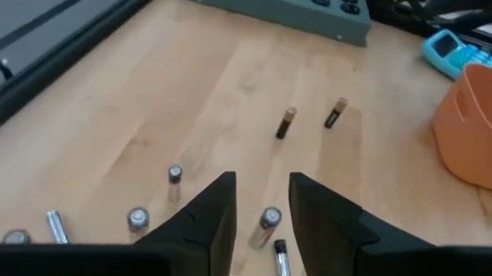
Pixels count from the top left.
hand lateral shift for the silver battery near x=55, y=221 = left by 15.0 cm
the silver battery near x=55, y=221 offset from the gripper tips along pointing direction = 8.9 cm
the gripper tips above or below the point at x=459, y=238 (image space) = above
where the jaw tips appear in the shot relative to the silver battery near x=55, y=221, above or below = above
